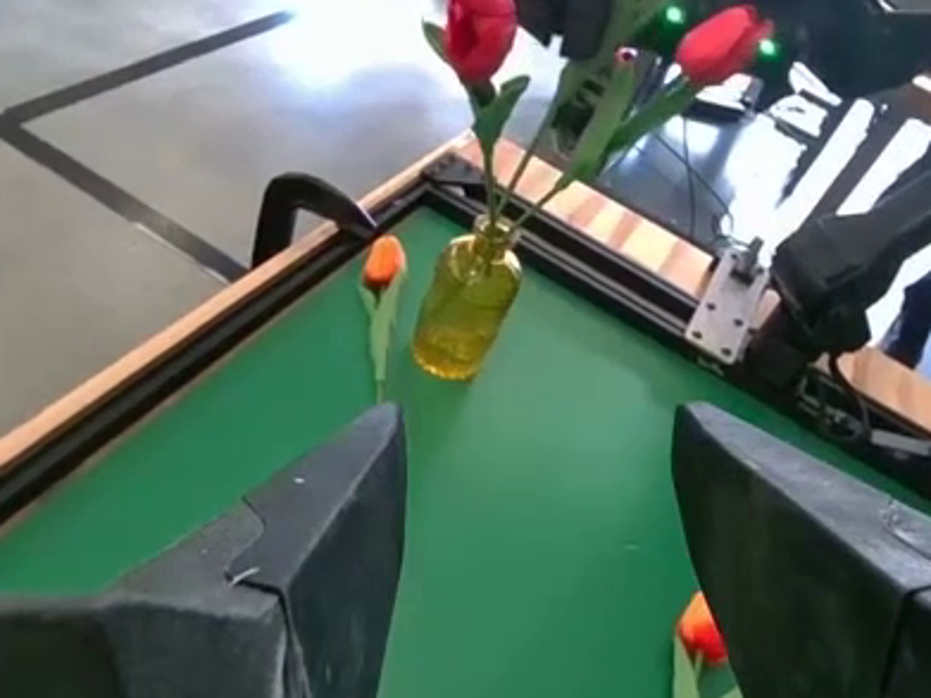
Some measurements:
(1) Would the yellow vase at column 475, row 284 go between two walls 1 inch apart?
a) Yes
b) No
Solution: b)
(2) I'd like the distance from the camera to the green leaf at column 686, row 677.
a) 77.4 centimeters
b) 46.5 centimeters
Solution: b)
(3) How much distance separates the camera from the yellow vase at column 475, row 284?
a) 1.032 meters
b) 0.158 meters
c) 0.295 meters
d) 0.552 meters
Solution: d)
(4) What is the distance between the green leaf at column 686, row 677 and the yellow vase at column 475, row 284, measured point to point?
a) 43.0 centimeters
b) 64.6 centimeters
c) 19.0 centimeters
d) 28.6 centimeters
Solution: d)
